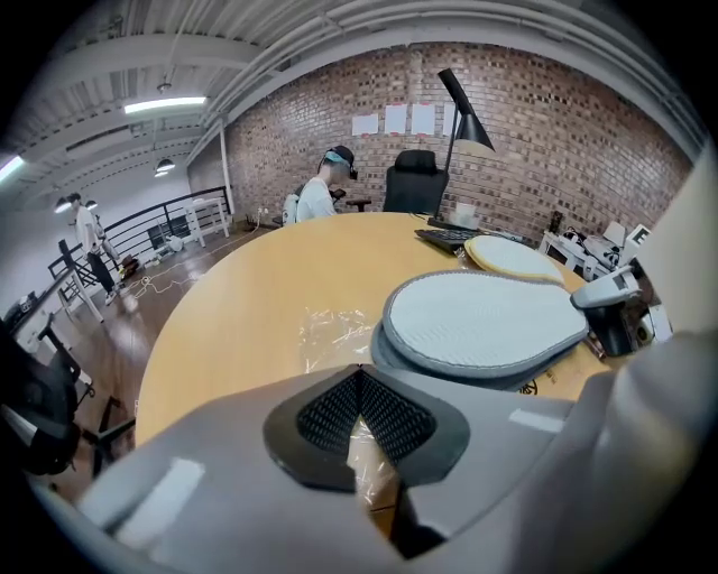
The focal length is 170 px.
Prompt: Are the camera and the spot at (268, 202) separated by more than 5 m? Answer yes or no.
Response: No

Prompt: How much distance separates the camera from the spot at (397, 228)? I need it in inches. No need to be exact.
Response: 19 in from the camera.

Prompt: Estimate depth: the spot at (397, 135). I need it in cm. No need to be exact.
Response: I'd say 131 cm.

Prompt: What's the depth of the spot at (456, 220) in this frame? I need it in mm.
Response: It's roughly 531 mm from the lens.

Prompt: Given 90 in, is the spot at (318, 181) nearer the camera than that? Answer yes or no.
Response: Yes

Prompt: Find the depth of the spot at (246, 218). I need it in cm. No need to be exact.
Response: It's about 334 cm away.

